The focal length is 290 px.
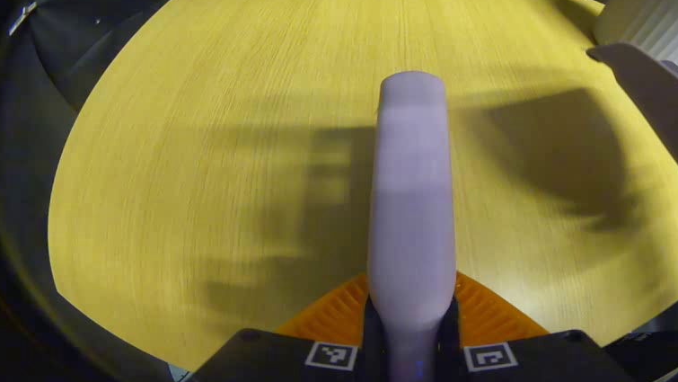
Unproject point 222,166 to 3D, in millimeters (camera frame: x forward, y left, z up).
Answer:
(241, 105, 20)

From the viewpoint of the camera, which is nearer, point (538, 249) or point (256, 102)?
point (538, 249)

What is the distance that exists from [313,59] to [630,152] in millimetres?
402

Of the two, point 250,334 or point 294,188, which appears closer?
point 250,334

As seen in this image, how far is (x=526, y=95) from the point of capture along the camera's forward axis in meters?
0.246

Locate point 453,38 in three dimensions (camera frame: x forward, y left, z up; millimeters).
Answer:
(287, -135, 214)

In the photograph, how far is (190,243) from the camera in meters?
0.216

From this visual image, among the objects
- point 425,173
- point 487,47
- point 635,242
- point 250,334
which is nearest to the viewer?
point 250,334

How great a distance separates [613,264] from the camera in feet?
0.553

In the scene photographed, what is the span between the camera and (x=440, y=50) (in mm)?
279

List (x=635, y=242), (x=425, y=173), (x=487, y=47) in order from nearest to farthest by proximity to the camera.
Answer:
(x=425, y=173) → (x=635, y=242) → (x=487, y=47)

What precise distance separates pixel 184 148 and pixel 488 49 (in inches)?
14.53

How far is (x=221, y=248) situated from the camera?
0.701 ft

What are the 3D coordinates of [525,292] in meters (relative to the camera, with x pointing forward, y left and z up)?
(0.177, -0.136, -0.098)

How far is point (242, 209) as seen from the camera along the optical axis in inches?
8.84

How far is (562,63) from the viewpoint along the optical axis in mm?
265

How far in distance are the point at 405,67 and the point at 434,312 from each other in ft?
0.873

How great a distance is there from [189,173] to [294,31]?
22.9cm

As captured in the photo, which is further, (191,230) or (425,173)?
(191,230)

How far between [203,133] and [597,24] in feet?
2.133

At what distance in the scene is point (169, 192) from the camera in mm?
235

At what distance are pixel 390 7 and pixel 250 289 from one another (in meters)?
0.412

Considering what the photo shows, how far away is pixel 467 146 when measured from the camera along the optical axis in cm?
23.0
